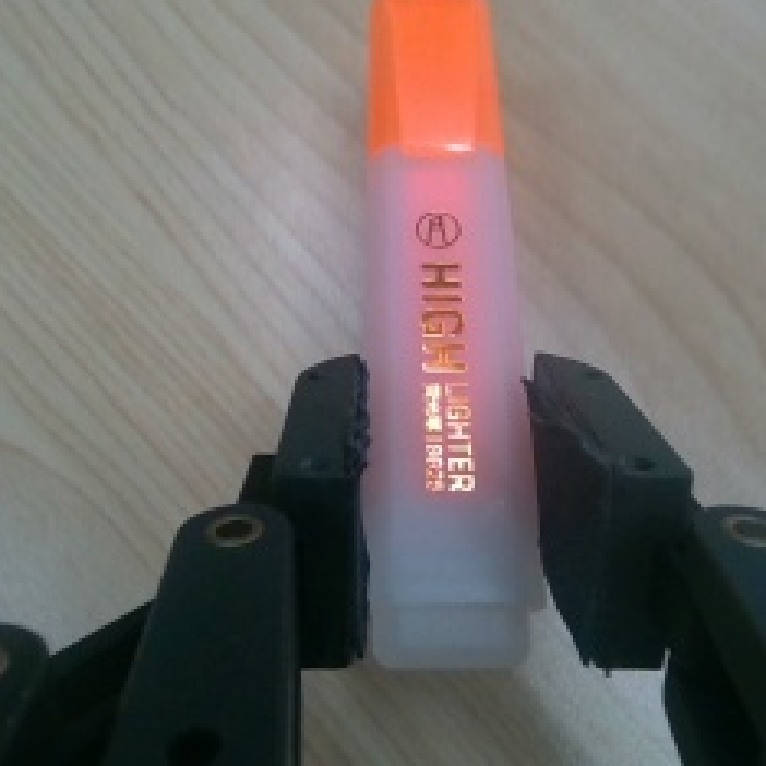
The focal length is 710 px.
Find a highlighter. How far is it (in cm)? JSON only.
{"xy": [450, 479], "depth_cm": 8.3}
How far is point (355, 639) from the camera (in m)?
0.076
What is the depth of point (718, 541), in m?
0.067
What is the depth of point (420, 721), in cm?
11.3
